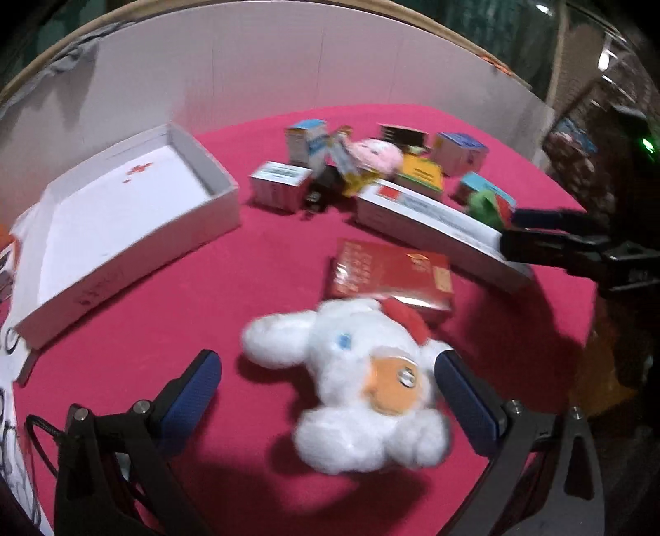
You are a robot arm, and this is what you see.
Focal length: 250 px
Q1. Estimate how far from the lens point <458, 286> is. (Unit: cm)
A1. 18.8 cm.

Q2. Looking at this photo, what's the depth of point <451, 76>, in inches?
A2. That's 21.1 in.

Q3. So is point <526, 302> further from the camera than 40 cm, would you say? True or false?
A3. False

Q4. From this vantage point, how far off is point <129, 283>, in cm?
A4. Looks like 15.6 cm.

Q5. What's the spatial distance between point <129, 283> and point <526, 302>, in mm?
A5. Around 345 mm, point to point.

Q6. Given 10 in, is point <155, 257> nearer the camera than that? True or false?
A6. True

